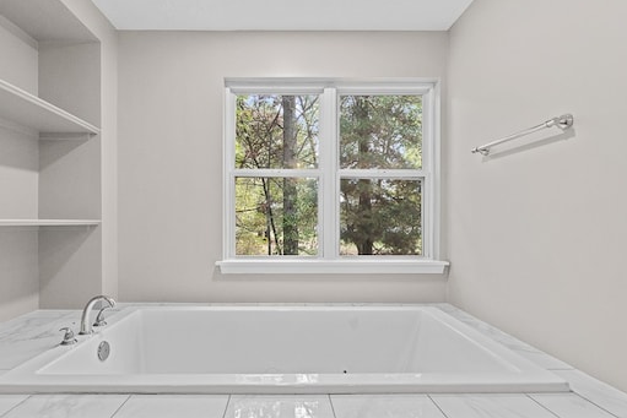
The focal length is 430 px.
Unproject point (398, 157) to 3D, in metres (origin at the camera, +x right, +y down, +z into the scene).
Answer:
(0.53, -0.32, 2.83)

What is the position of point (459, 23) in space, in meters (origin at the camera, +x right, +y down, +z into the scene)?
(0.81, -1.03, 2.55)

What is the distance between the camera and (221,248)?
257 cm

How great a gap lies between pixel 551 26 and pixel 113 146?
7.37 ft

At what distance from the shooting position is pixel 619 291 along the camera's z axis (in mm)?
1367

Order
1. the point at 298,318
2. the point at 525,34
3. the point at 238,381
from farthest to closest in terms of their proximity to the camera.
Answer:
the point at 298,318
the point at 525,34
the point at 238,381

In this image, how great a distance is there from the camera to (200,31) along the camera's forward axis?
8.51 ft

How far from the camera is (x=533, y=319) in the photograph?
5.91 feet

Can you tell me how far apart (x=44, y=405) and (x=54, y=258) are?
4.76 feet

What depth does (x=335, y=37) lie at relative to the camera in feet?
8.73

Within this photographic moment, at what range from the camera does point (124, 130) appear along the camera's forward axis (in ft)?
8.43

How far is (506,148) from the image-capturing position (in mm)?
2019

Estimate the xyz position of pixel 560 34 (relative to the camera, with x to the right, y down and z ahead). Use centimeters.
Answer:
(89, -63, 168)

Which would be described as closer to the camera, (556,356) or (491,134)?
(556,356)

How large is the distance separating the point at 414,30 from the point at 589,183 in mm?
1570

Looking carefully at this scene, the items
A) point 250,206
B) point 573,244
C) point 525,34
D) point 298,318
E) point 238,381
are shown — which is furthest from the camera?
point 250,206

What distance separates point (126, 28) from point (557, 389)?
2.73m

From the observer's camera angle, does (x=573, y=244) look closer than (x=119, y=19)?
Yes

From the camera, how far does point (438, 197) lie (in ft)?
8.94

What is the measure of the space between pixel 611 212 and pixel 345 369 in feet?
4.70

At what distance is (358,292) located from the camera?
2638 millimetres

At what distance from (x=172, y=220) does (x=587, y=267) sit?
6.75ft

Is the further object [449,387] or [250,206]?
[250,206]
